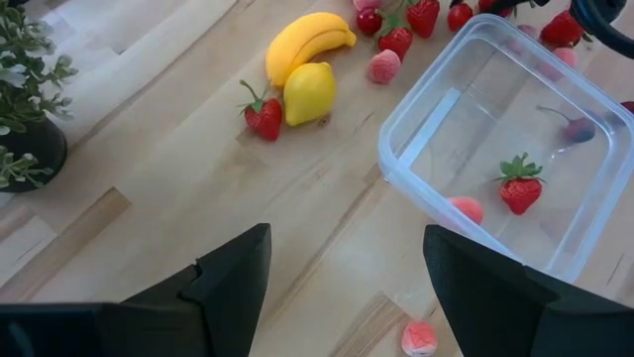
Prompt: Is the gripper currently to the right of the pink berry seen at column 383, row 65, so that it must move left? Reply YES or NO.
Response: NO

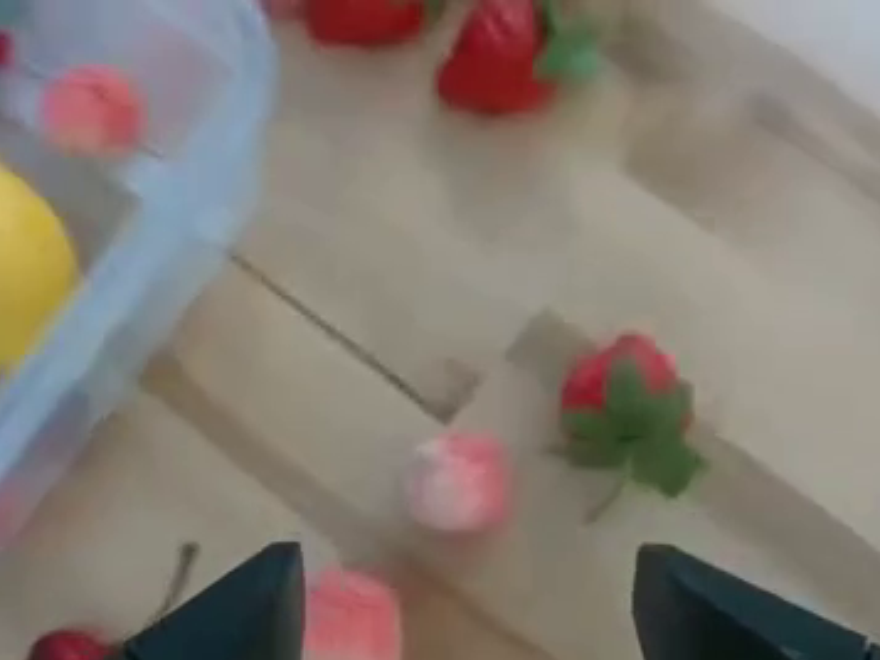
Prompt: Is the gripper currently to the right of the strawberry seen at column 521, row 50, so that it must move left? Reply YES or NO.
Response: NO

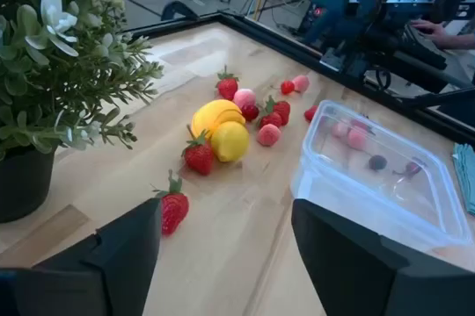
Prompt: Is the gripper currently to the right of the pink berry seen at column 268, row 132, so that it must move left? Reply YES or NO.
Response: NO

